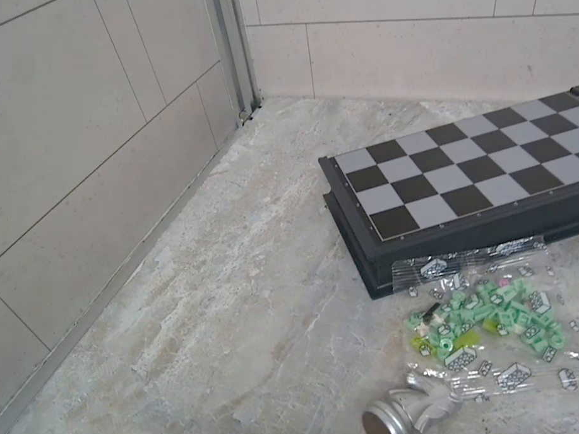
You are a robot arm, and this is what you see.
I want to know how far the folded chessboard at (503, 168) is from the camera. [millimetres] 314 mm
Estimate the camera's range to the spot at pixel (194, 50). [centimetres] 52 cm
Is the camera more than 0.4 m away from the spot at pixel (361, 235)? No
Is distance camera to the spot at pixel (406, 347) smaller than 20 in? Yes
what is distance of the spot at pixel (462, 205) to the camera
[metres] 0.29 m
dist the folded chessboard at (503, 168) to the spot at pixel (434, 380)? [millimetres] 167 mm
